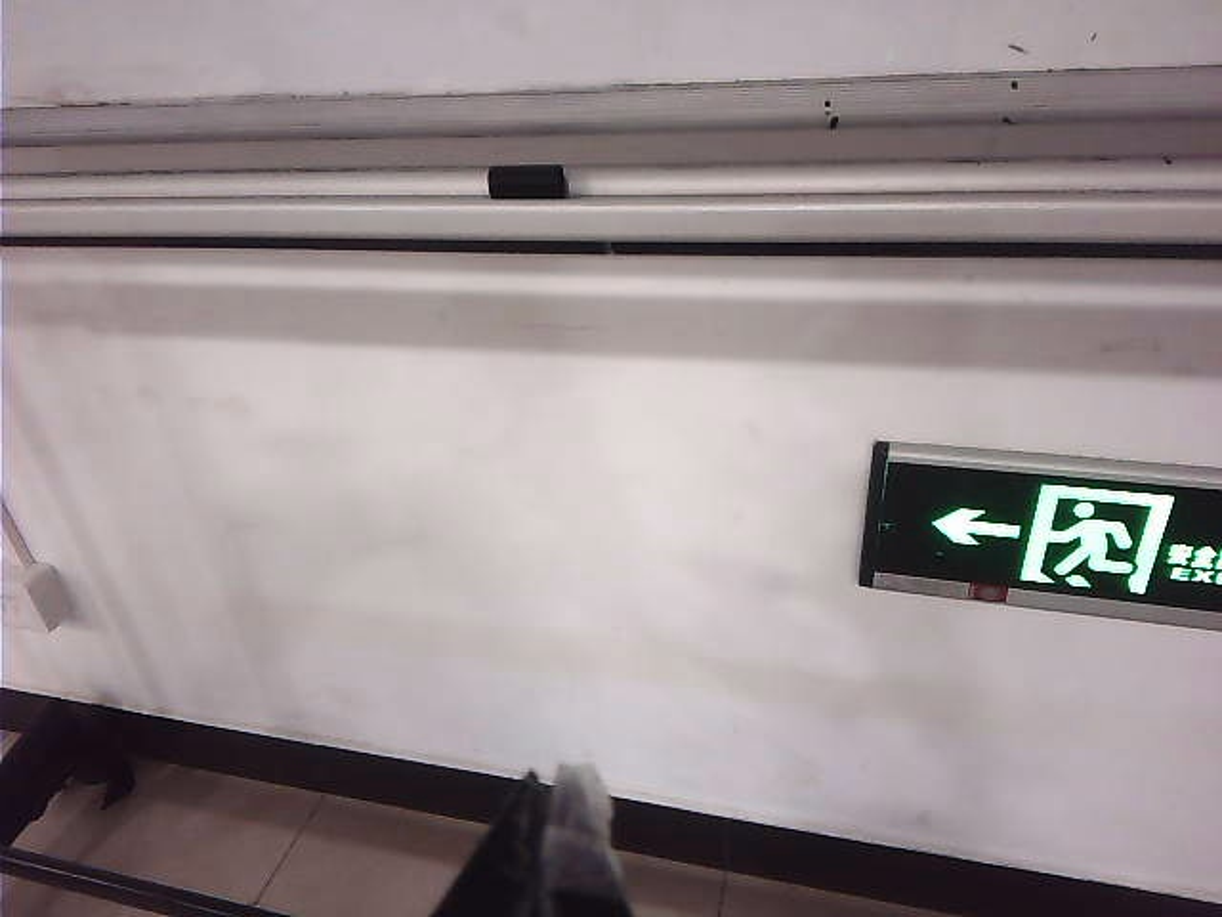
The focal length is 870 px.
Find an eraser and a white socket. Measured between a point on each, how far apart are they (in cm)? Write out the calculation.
Eraser: at (529, 182), depth ~ 38.6 cm
White socket: at (35, 598), depth ~ 119.7 cm
Gap across the image ~ 82.8 cm
Depth gap = 119.7 - 38.6 = 81.1 cm
Straight-line distance = sqrt(gap across the image**2 + depth gap**2) = sqrt(82.8**2 + 81.1**2) = 115.9 cm
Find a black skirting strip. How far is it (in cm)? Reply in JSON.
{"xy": [802, 841], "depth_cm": 112.4}
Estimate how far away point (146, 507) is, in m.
1.09
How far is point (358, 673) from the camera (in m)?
1.18
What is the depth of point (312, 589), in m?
1.10
